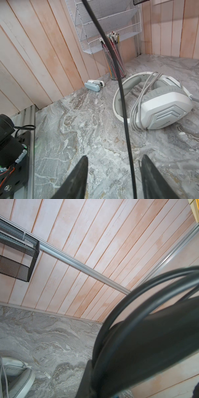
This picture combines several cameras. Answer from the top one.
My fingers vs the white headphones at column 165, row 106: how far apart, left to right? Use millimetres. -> Right: 100 millimetres.
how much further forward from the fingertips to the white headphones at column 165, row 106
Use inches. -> 4.6 inches.
